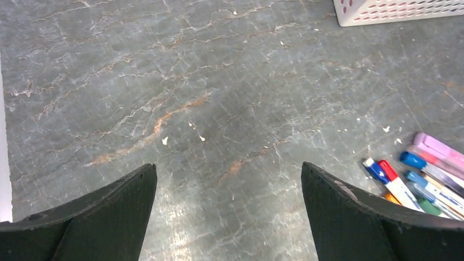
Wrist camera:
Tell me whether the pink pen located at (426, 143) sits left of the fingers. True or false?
false
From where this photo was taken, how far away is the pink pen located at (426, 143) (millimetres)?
approx. 349 mm
